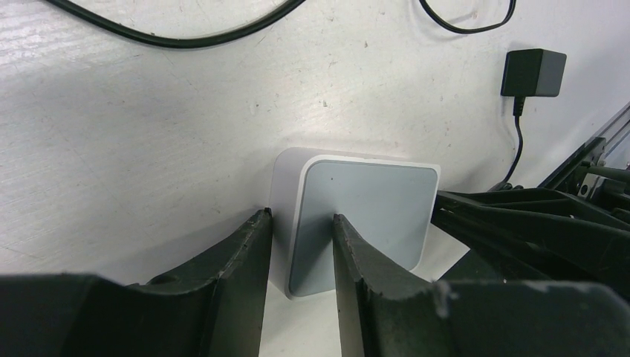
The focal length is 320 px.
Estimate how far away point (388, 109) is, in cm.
18.7
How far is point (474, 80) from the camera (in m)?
0.234
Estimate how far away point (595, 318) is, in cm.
3.1
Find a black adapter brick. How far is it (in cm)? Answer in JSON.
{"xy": [534, 66], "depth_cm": 24.0}
